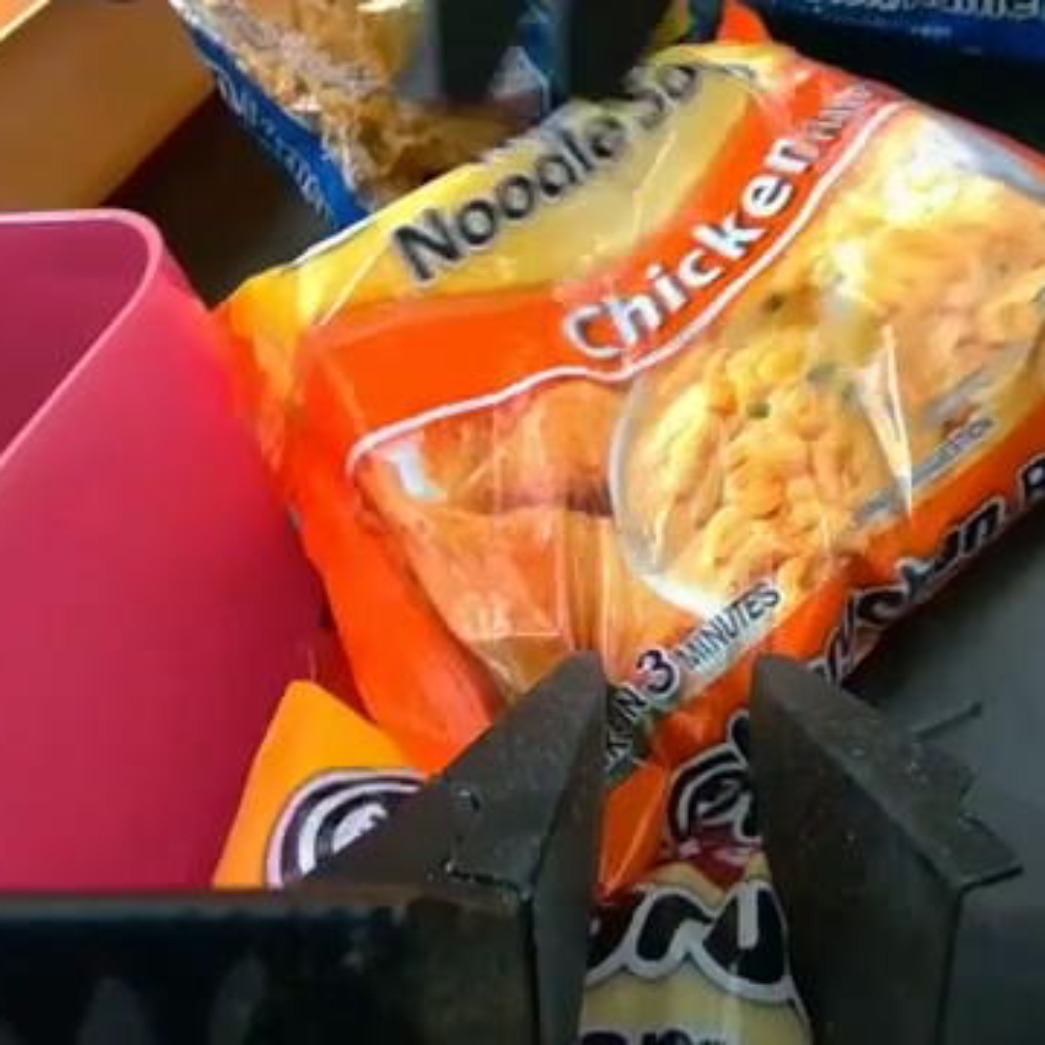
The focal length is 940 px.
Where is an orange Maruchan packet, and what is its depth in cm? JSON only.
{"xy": [686, 375], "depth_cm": 13.1}
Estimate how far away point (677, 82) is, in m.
0.157
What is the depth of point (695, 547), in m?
0.118
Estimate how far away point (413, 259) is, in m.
0.134
